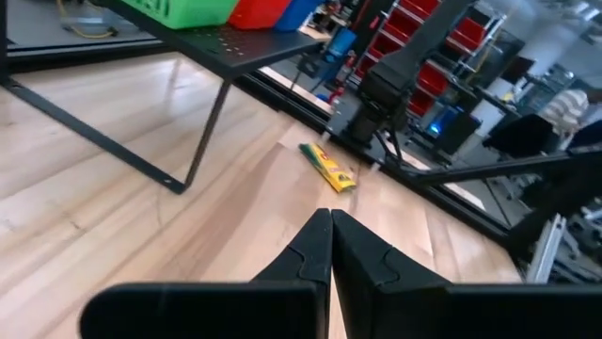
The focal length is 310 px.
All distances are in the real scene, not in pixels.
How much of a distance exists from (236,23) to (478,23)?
13.737 ft

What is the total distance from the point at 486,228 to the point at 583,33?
451.8 cm

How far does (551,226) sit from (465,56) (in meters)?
3.802

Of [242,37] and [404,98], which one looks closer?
[242,37]

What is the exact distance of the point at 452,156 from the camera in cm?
372.9

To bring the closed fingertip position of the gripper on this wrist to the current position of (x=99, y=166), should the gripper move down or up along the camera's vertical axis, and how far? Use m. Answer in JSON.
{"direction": "up", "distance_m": 0.024}

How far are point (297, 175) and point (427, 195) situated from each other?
28.8 cm

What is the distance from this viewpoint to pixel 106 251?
0.217 metres

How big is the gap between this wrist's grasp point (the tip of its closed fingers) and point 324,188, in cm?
31.8

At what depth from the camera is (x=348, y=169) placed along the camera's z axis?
0.513 m

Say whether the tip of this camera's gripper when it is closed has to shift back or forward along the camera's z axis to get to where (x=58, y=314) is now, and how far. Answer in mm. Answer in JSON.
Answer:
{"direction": "forward", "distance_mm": 67}

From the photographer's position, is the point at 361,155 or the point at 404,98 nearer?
the point at 404,98

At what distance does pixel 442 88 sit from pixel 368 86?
3640 millimetres

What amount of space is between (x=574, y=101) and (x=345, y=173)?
13.663ft

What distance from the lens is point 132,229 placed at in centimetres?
24.0

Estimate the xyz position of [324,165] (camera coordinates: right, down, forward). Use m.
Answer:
(0.030, -0.010, 0.452)

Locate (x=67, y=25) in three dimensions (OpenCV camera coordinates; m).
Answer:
(-1.604, -0.993, 2.047)

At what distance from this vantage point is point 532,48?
12.055 ft

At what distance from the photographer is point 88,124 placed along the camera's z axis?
302 millimetres

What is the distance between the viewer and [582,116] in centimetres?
332.2

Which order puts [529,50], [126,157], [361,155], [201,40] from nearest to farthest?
1. [201,40]
2. [126,157]
3. [361,155]
4. [529,50]

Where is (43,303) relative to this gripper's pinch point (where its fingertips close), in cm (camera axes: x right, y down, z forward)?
(-16.2, 5.8, 6.7)

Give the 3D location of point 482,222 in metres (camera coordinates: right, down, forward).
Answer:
(0.341, 0.096, 0.578)

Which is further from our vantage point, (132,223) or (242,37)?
(242,37)

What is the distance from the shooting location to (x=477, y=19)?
3.597 m

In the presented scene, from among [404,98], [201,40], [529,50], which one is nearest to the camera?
[201,40]

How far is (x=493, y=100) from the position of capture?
132.09 inches
